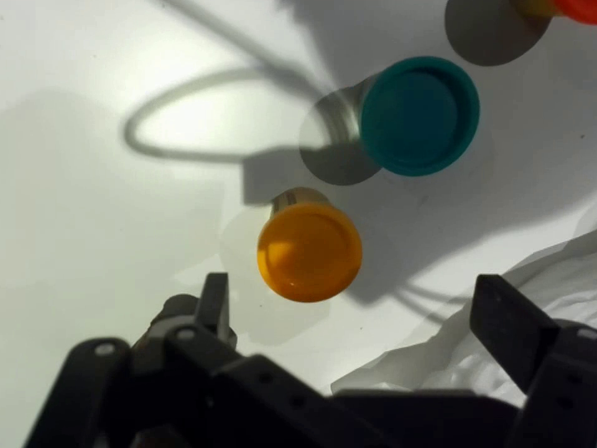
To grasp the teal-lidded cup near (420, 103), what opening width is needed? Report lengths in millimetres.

51 millimetres

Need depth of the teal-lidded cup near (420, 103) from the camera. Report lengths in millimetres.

200 millimetres

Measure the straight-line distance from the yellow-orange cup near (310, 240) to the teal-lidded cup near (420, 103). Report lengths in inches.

3.0 inches

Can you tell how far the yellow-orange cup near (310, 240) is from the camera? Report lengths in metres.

0.208 metres

